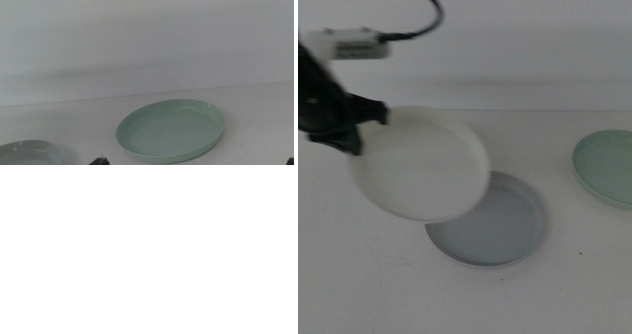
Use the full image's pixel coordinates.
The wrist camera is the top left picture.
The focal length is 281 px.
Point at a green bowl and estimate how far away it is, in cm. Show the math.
Location: (170, 131)
Endpoints: (117, 137), (224, 125)
Apparent span = sqrt((224 - 117)**2 + (137 - 125)**2) = 108 px
Actual span ~ 17.8 cm
Depth = focal length * actual span / apparent span = 281 * 17.8 / 108 = 46.3 cm
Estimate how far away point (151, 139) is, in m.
0.468
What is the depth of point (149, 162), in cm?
41.3
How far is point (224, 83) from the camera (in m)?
0.629
